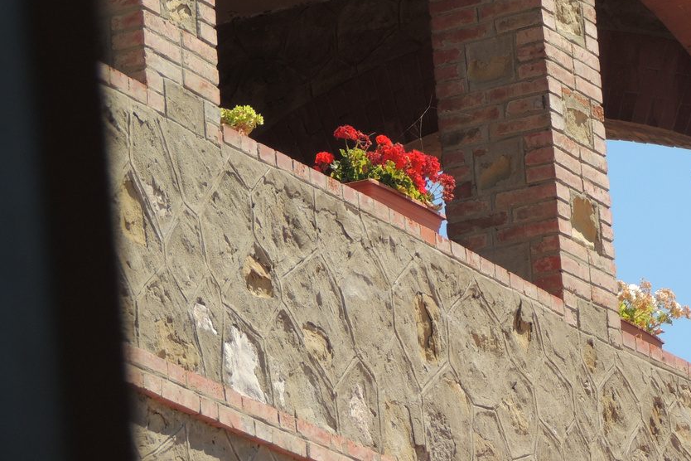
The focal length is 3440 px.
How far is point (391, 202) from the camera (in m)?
12.844
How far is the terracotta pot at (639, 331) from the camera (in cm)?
1559.0
